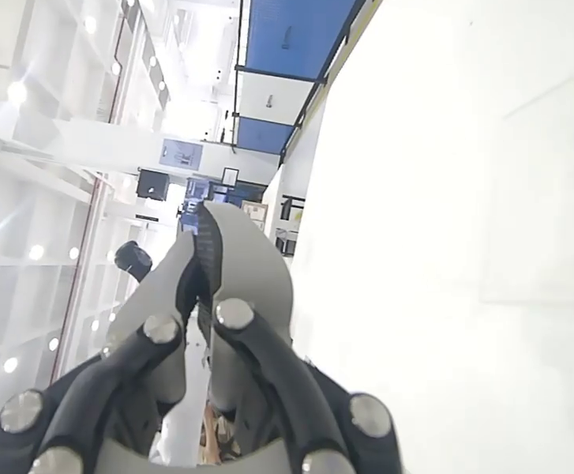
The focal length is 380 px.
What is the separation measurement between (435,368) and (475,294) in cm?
6.2

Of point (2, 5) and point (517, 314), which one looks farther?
point (2, 5)

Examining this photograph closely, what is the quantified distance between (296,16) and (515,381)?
12.342 ft

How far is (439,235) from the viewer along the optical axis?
320 millimetres

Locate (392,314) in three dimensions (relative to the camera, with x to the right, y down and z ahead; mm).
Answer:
(94, 71, 368)

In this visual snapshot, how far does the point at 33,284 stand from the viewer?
675.7cm

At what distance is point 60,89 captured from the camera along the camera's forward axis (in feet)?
20.961

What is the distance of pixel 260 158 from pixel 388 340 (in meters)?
6.070

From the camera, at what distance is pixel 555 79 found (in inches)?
9.52

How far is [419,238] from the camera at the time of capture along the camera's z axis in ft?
1.147

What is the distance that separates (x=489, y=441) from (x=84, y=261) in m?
8.810

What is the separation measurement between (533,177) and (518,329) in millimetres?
86

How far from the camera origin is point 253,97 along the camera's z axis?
15.500 feet

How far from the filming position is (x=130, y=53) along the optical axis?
25.106 ft

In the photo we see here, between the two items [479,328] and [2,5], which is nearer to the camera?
[479,328]

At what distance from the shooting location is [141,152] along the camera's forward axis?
585.1 cm

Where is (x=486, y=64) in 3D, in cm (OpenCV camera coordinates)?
(14.4, -13.2, 31.2)

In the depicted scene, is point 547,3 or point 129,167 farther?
point 129,167

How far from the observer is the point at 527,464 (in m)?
0.200

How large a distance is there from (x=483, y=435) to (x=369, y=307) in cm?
19.8

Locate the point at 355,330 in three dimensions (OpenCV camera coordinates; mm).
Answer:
(75, 108, 447)

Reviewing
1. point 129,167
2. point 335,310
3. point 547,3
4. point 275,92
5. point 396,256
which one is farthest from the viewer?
point 129,167

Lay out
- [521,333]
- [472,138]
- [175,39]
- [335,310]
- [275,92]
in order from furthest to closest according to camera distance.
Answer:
[175,39] → [275,92] → [335,310] → [472,138] → [521,333]
